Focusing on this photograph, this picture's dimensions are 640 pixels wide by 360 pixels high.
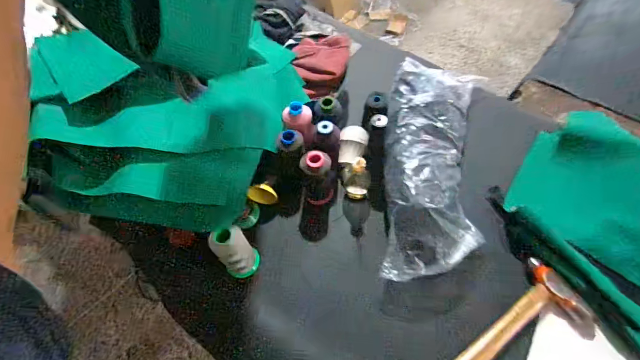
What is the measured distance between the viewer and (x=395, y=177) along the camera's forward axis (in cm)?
61.4

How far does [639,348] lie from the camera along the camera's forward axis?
510mm

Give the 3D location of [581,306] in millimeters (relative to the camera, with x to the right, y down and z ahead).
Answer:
(417, 201, 542)

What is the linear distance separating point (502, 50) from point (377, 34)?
79.4 centimetres

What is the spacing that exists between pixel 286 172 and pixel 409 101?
28.7 cm

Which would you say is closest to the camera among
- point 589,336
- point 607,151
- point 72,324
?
point 72,324

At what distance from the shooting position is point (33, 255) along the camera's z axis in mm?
449

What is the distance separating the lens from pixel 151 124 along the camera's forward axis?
600 millimetres

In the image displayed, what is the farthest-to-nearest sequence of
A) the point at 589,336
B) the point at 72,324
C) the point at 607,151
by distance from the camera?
the point at 607,151, the point at 589,336, the point at 72,324

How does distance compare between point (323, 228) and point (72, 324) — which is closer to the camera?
point (72, 324)

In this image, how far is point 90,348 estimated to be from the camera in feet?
1.54

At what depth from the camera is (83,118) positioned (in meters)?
0.58

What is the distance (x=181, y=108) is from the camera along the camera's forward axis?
1.971 feet

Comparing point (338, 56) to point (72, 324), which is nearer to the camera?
point (72, 324)

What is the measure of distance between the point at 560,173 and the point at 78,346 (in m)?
0.88

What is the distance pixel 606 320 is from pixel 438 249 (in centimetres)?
28.3

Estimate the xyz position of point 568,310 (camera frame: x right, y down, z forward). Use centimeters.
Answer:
(40.2, 21.1, 55.2)

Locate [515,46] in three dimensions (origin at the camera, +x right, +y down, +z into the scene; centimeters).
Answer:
(118.1, -80.9, 206.1)

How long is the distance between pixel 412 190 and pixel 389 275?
0.14m

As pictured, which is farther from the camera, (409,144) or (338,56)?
(338,56)

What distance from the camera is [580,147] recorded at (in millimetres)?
675

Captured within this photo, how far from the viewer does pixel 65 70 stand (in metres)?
0.56

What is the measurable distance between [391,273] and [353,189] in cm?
18.8
